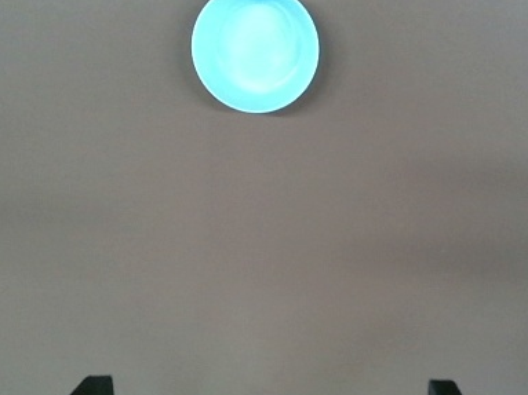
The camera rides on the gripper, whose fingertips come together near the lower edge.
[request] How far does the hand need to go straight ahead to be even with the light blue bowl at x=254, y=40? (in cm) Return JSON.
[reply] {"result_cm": 39.8}
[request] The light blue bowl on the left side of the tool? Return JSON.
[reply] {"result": true}
